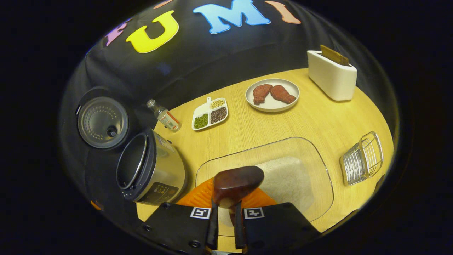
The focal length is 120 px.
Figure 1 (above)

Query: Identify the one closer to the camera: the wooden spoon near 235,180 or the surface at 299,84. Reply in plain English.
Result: The wooden spoon near 235,180 is in front.
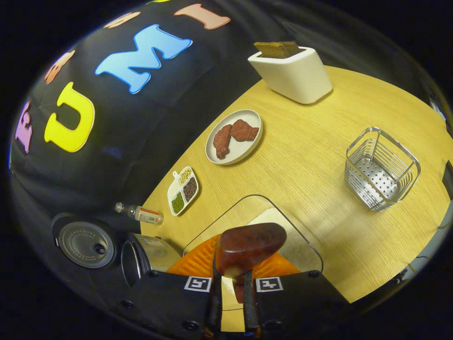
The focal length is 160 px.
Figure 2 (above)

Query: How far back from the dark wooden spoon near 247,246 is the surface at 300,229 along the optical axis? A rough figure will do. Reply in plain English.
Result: Looks like 16 cm.
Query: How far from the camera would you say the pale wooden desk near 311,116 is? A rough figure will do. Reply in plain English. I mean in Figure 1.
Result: 27 cm from the camera.
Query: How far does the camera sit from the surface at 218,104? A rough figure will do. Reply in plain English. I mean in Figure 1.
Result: Around 46 cm.
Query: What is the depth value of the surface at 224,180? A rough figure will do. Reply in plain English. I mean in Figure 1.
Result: Its depth is about 7 cm.
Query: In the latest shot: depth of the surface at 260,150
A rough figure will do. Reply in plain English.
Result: I'd estimate 37 cm.
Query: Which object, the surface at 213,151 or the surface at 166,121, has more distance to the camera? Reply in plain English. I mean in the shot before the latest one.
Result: It's the surface at 166,121.
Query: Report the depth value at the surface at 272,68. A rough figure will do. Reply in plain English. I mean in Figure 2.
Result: 26 cm or so.
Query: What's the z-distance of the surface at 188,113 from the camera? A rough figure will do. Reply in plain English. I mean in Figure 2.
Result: Roughly 58 cm.
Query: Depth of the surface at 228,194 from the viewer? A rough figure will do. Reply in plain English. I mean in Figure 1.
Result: The depth is 7 cm.
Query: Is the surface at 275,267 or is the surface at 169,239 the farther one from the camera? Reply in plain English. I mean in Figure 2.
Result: the surface at 169,239
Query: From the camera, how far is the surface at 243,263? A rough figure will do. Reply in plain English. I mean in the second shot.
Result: 7 cm from the camera.
